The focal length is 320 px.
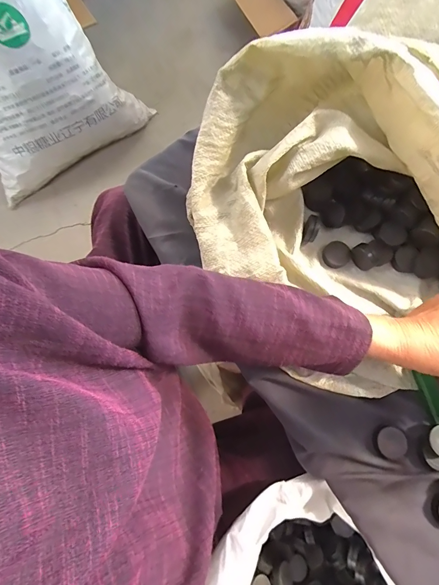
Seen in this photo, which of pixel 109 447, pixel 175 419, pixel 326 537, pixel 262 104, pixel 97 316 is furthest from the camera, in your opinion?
pixel 326 537

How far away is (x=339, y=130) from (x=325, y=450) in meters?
0.338

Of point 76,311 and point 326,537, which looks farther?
point 326,537

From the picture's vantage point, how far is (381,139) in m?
0.376

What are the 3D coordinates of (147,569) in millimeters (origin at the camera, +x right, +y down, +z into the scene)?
(-52, 201, 235)

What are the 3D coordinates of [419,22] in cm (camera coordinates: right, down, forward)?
(25.3, -34.2, 40.9)

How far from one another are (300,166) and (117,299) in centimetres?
22.5

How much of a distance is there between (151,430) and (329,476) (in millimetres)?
218

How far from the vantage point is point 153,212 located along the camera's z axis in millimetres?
435

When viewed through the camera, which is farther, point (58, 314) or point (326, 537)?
point (326, 537)

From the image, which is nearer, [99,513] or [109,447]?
[99,513]

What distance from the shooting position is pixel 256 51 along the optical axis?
1.088 ft

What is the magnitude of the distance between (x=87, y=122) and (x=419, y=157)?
2.896ft

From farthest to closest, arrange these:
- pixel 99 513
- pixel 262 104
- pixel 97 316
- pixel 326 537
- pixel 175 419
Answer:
pixel 326 537 > pixel 262 104 > pixel 175 419 > pixel 97 316 > pixel 99 513

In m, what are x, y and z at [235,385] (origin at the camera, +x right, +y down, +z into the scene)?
(0.041, 0.239, 0.829)

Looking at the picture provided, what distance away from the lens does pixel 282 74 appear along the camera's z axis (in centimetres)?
38.3

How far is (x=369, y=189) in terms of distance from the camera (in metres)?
0.414

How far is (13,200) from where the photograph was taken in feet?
3.318

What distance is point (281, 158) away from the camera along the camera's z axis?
33.7cm

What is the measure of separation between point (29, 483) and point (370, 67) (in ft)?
1.524

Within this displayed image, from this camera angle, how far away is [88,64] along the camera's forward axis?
902 millimetres

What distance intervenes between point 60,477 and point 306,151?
342 mm

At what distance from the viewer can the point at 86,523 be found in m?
0.191
